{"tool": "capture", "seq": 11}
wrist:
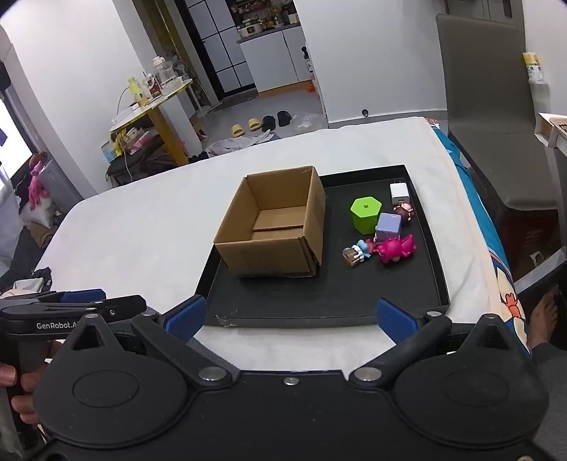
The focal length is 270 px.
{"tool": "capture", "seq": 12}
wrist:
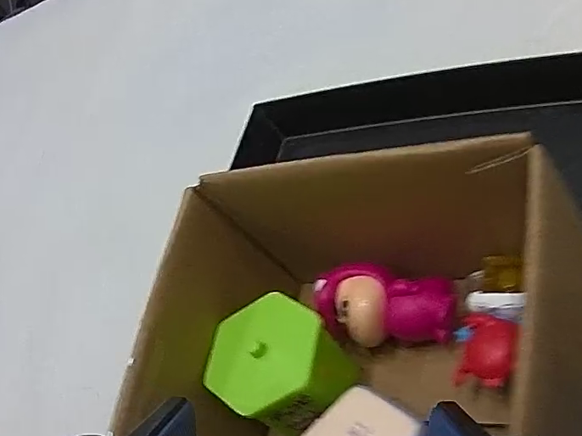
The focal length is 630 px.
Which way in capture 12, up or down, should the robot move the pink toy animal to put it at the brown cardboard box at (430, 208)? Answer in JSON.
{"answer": "up"}
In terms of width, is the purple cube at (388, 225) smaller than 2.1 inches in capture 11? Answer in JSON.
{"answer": true}
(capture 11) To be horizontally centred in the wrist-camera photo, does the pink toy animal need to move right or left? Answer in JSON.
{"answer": "left"}
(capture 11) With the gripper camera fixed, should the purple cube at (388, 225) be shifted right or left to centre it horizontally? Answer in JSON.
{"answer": "left"}
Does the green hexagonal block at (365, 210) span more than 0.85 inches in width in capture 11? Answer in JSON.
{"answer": true}
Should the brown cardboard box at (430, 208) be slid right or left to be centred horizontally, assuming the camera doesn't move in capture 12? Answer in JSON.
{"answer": "left"}
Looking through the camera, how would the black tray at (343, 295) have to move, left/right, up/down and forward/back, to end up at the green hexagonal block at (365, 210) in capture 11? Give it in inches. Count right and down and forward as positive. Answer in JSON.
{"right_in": 1.8, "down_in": -5.3, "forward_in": 1.9}
